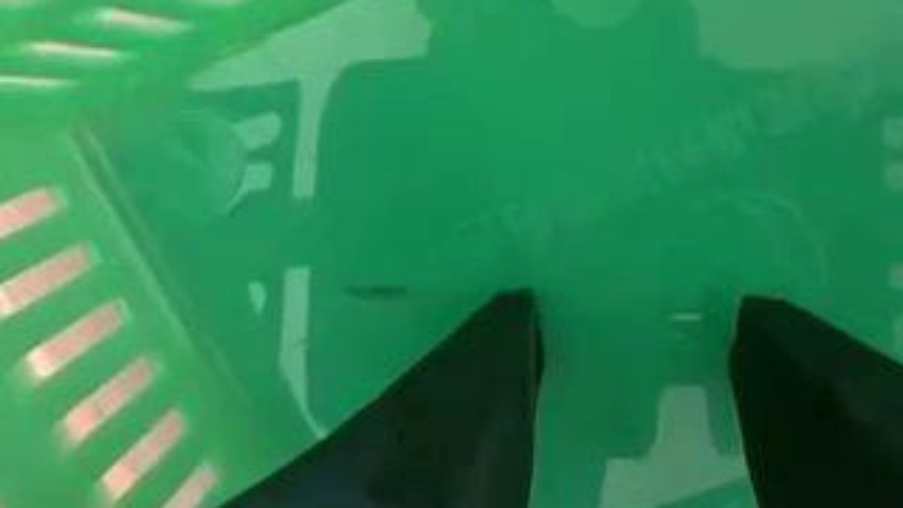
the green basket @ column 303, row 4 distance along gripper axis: 0.4 inches
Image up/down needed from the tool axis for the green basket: up
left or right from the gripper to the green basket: left
